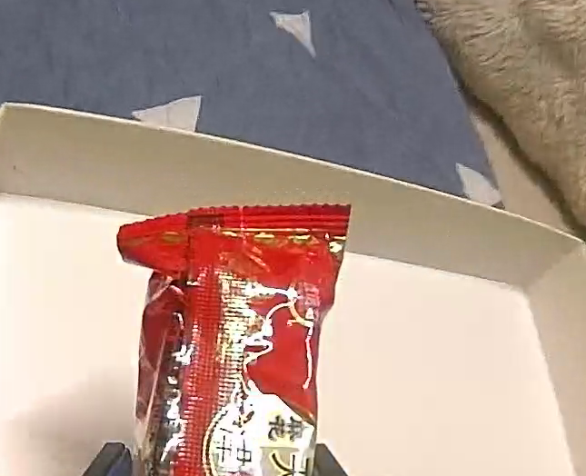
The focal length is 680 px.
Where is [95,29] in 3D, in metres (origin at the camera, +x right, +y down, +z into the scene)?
(-0.104, -0.115, 0.347)

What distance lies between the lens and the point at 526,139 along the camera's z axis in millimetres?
514

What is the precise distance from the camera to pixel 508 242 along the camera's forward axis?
0.37 metres

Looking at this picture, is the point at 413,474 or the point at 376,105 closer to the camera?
the point at 413,474

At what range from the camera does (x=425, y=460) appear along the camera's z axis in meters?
0.30

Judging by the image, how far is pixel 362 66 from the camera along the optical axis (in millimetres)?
444

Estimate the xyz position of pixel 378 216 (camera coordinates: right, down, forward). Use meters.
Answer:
(0.042, -0.011, 0.335)

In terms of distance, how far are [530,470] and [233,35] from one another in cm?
29.9

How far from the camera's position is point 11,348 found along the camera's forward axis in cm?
23.8

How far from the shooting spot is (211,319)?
138 millimetres

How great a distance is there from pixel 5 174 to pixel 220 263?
0.16 metres

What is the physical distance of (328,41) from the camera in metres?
0.44

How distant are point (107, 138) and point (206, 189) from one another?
0.172 ft

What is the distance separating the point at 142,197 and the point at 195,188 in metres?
0.02

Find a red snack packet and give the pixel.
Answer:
[233, 356]

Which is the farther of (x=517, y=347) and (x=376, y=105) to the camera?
(x=376, y=105)

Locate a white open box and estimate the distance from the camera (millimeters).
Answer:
(571,275), 381 millimeters

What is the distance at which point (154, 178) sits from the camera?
0.29m

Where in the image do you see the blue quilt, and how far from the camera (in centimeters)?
(1,2), 32.5 centimeters

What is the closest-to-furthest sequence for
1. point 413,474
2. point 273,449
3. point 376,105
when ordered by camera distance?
point 273,449, point 413,474, point 376,105
